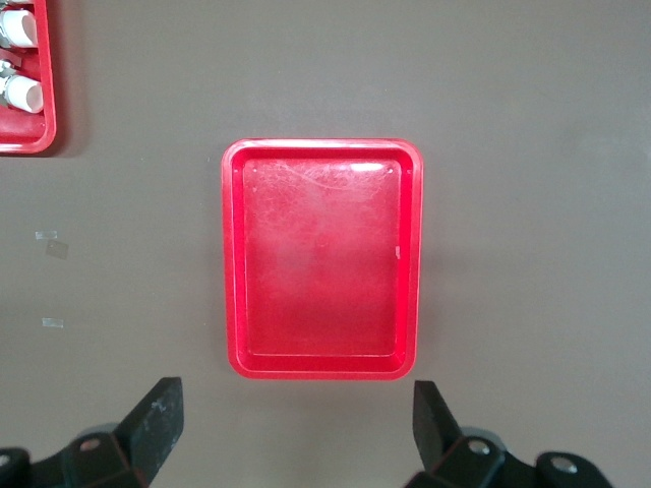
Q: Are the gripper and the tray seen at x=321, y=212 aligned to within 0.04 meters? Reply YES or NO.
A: NO.
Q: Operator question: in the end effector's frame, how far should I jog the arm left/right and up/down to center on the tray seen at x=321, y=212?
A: Right by 0.006 meters; up by 0.060 meters.
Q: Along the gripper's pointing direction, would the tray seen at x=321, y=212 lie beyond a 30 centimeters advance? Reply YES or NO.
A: YES.
